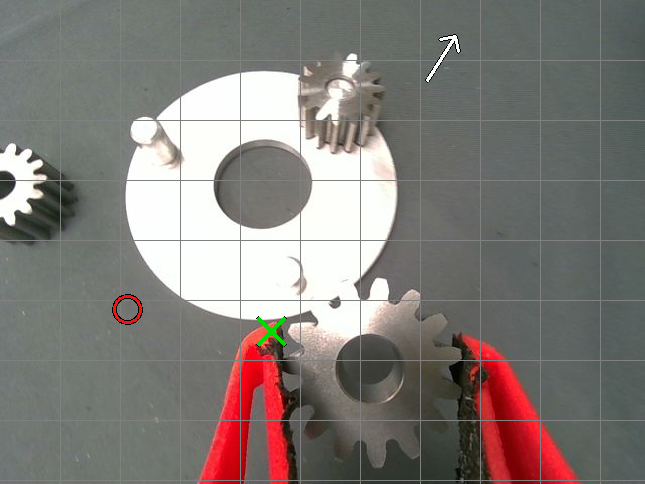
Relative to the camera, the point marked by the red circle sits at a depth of 18 cm.
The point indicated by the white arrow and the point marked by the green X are 23 cm apart.
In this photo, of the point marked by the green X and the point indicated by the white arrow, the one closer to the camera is the point marked by the green X.
